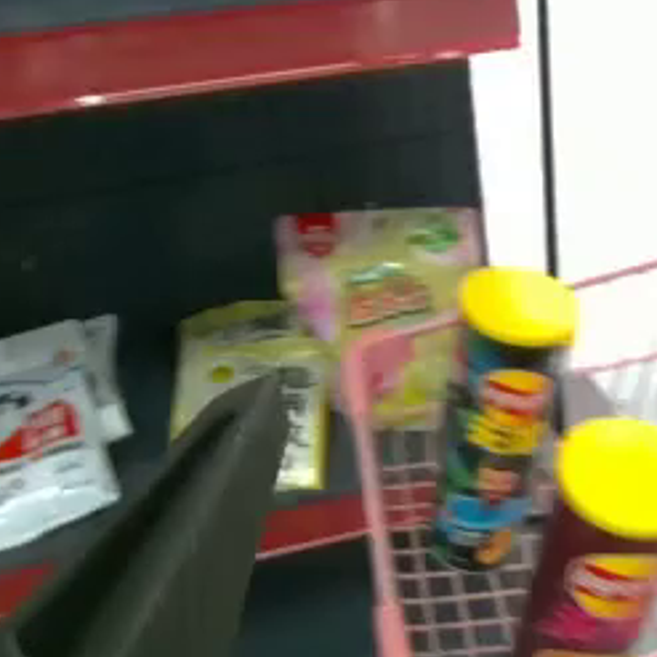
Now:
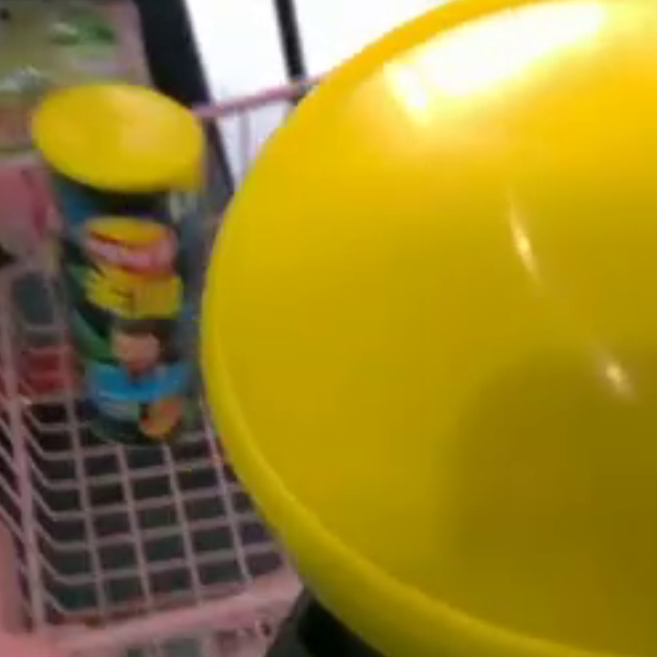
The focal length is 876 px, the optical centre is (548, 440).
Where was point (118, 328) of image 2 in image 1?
[486, 463]
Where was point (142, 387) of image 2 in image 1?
[491, 516]
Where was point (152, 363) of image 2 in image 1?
[504, 495]
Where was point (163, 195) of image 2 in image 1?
[548, 352]
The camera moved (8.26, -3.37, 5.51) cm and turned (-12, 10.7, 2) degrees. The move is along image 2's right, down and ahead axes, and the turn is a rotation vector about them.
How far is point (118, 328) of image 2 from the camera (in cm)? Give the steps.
Same point in image 1: (486, 463)
Lens distortion: small
With the camera's turn undone = (486, 463) rotated by (12, -10.7, -2) degrees = (312, 280)
Shift in x = 312 − 118 = 194 px
Pixels from centre = 312 − 548 = -236 px
Depth = (focal length × move right − pixels from centre × move ahead) ÷ shift = (876 × 8.26 − (-236) × 5.51) ÷ 194 = (7235.76 − (-1300.36)) ÷ 194 = 8536.12 ÷ 194 = 44.0 cm
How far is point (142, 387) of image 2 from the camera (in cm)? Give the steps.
Same point in image 1: (491, 516)
Lens distortion: small
With the camera's turn undone = (491, 516) rotated by (12, -10.7, -2) degrees = (321, 336)
Shift in x = 321 − 142 = 179 px
Pixels from centre = 321 − 548 = -227 px
Depth = (focal length × move right − pixels from centre × move ahead) ÷ shift = (876 × 8.26 − (-227) × 5.51) ÷ 179 = (7235.76 − (-1250.77)) ÷ 179 = 8486.53 ÷ 179 = 47.4 cm
